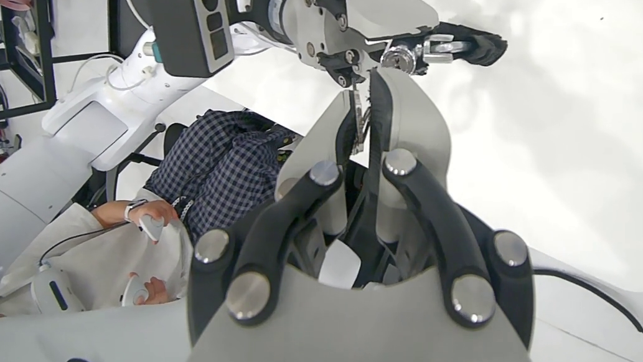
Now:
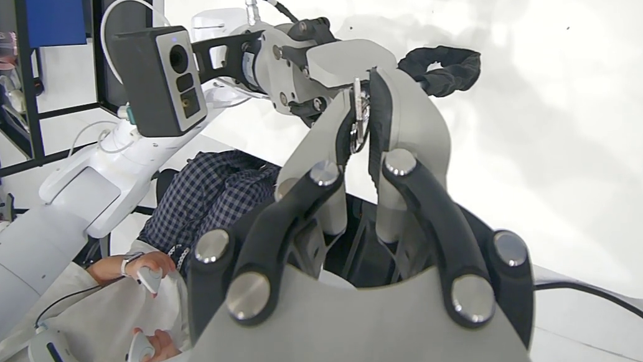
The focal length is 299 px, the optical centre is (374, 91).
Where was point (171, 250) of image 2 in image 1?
[175, 200]
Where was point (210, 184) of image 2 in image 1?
[217, 142]
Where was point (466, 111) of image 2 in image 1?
[480, 96]
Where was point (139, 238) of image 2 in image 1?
[145, 187]
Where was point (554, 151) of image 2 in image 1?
[568, 141]
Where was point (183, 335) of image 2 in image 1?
[182, 282]
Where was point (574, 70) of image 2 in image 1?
[601, 62]
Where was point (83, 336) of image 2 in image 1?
[85, 275]
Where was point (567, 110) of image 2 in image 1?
[588, 101]
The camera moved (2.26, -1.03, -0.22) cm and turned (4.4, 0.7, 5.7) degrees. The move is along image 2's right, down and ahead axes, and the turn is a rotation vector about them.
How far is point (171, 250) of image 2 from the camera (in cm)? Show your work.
In image 1: (175, 200)
Lens distortion: too large to triangulate
Depth ≈ 86.1 cm
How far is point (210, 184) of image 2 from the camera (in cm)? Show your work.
In image 1: (217, 142)
Lens distortion: small
Corrected for the turn = (217, 142) rotated by (-4.4, -0.7, -5.7) degrees = (217, 182)
Disparity in x = 217 − 210 = 7 px, too small to triangulate
Depth ≈ 85.9 cm
